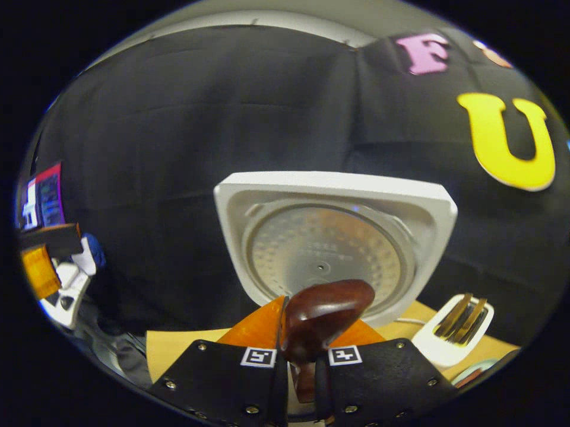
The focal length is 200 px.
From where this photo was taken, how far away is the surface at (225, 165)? 69.7 centimetres, roughly.
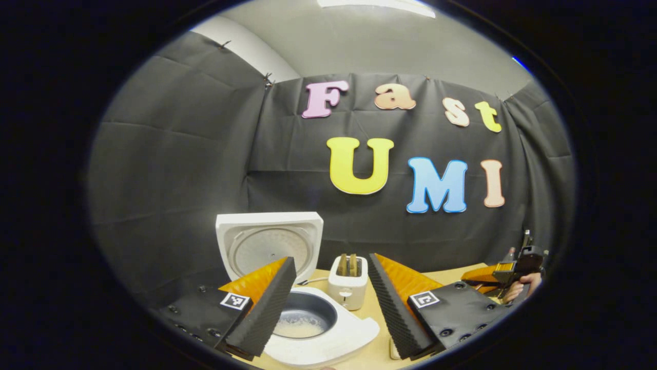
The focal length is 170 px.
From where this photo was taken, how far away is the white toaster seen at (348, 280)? 46.2 centimetres, roughly.
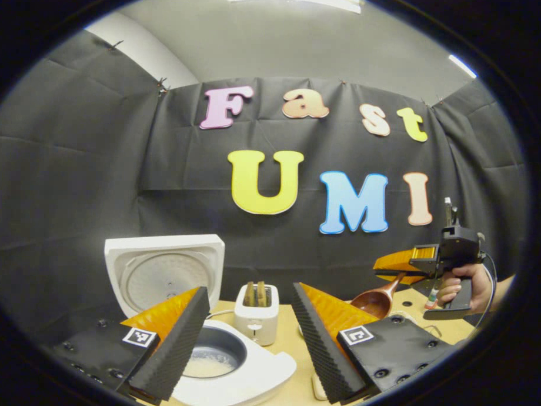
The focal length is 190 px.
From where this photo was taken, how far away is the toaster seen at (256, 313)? 45.9 centimetres, roughly.
